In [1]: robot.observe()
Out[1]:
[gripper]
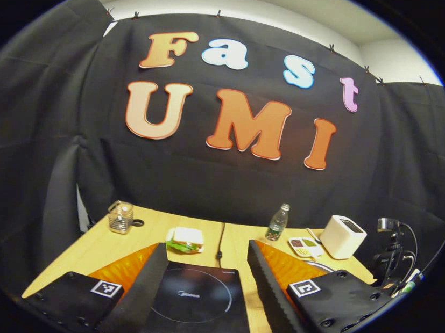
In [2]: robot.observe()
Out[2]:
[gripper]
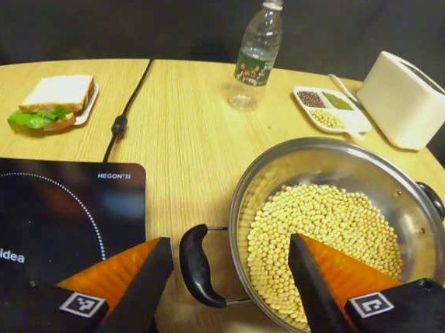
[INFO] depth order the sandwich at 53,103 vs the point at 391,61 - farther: point at 391,61
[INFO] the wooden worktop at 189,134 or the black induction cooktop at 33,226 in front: black induction cooktop
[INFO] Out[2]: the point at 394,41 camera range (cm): 57
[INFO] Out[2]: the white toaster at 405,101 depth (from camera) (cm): 39
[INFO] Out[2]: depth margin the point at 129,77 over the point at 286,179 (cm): 18
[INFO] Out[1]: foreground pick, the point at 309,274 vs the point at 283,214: point at 309,274
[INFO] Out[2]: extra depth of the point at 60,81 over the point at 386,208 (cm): 7
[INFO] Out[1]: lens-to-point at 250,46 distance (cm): 61
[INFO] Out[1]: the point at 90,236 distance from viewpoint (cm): 41
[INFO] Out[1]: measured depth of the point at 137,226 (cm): 58
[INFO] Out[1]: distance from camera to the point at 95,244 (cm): 38
